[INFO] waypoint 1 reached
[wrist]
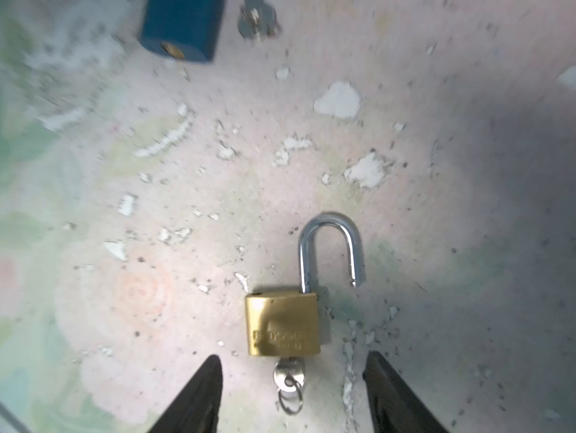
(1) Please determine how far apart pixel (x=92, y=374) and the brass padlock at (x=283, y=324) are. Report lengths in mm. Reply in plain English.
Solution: Pixel (x=92, y=374) and the brass padlock at (x=283, y=324) are 123mm apart.
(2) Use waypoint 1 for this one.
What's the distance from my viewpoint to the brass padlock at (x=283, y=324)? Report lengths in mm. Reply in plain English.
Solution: The brass padlock at (x=283, y=324) has a depth from the camera of 112mm.
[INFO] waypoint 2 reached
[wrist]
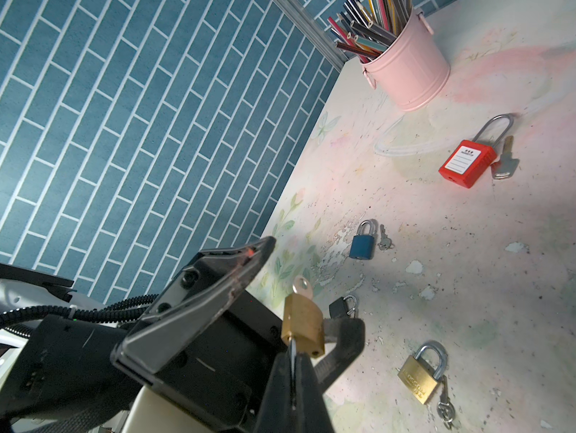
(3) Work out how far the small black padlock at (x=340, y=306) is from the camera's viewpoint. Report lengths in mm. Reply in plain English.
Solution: The camera is separated from the small black padlock at (x=340, y=306) by 368mm.
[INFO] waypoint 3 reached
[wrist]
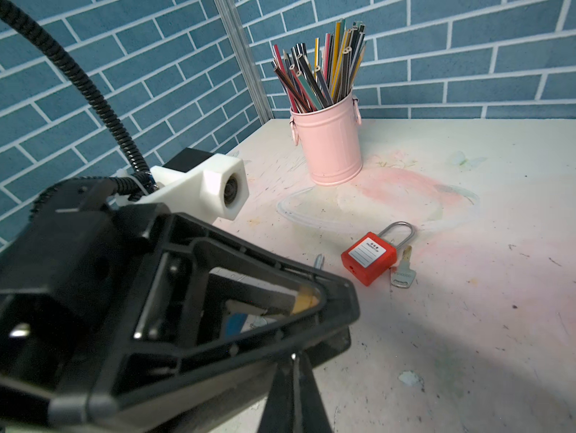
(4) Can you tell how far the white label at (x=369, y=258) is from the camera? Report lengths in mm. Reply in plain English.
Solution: The distance from the camera to the white label at (x=369, y=258) is 255mm.
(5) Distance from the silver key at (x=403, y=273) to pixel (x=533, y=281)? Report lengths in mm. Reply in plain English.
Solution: Pixel (x=533, y=281) and the silver key at (x=403, y=273) are 104mm apart.
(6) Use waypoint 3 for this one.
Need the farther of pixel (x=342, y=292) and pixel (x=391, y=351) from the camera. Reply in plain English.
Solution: Of pixel (x=342, y=292) and pixel (x=391, y=351), the one farther from the camera is pixel (x=391, y=351).
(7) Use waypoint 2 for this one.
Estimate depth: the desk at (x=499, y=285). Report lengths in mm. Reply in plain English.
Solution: The depth of the desk at (x=499, y=285) is 235mm.
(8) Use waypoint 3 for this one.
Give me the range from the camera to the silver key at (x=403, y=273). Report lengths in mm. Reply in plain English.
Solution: The distance from the camera to the silver key at (x=403, y=273) comes out to 251mm.
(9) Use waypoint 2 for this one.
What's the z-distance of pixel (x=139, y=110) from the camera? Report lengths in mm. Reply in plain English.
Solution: The distance from the camera to pixel (x=139, y=110) is 613mm.
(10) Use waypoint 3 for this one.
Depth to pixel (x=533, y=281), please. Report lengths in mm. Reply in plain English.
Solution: Along the camera's viewing axis, pixel (x=533, y=281) is 208mm out.
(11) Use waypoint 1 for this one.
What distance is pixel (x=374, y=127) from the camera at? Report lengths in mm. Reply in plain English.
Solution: Relative to the camera, pixel (x=374, y=127) sits at a depth of 119mm.
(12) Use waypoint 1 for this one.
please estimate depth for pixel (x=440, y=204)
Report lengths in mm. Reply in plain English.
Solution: The camera sees pixel (x=440, y=204) at a depth of 113mm.
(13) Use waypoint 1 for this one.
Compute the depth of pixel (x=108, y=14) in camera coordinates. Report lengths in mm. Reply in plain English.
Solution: The camera sees pixel (x=108, y=14) at a depth of 146mm.
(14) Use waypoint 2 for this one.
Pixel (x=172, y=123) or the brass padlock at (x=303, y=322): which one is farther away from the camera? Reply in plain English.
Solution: Looking at pixel (x=172, y=123) and the brass padlock at (x=303, y=322), the one further back is pixel (x=172, y=123).
